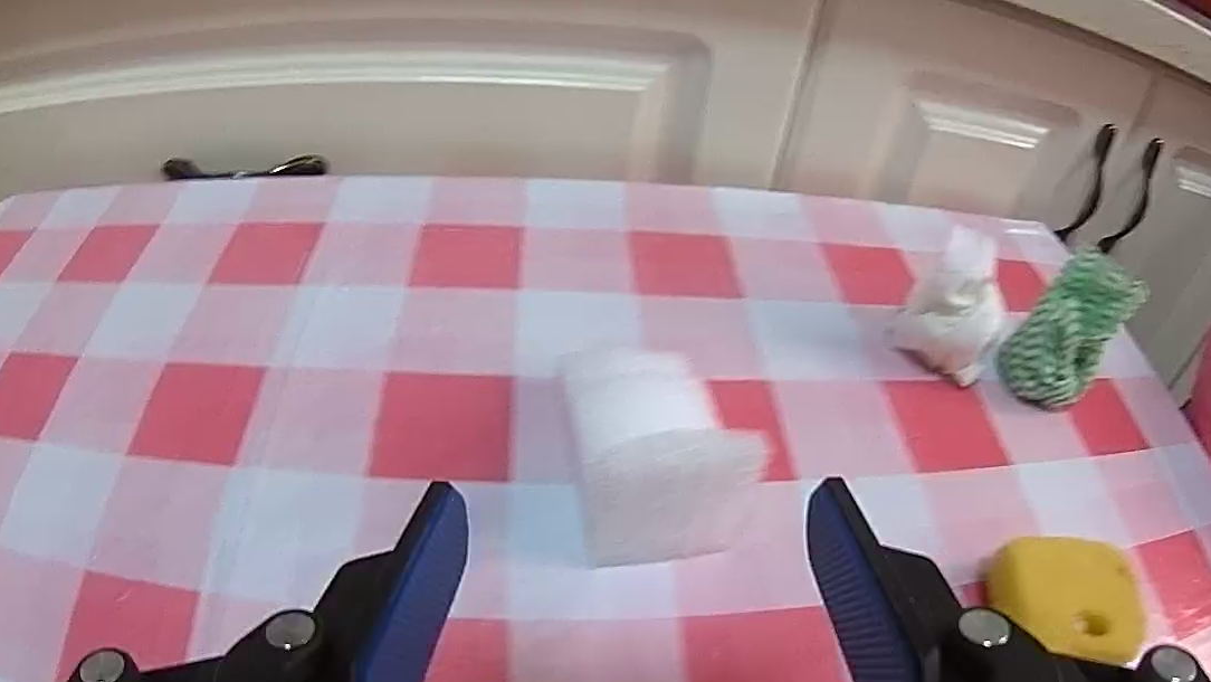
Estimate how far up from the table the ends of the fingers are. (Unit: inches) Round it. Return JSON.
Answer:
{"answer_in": 4}
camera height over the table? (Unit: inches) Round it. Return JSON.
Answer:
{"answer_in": 9}
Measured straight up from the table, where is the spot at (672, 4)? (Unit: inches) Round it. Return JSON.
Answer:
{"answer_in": 4}
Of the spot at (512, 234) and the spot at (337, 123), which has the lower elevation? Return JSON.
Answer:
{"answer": "spot at (512, 234)"}
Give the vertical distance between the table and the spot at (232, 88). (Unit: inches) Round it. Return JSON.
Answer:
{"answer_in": 2}
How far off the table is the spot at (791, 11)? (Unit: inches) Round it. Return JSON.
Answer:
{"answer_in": 5}
